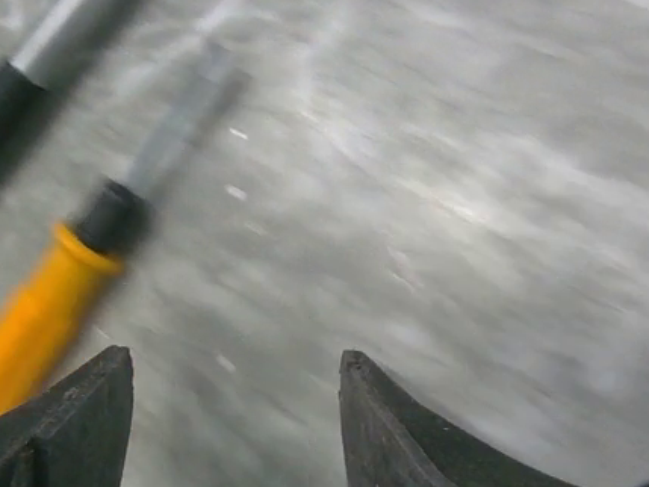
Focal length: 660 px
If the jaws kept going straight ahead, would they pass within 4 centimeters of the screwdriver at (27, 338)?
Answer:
Nope.
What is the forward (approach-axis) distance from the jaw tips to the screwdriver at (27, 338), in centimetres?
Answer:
Around 2.2 centimeters.
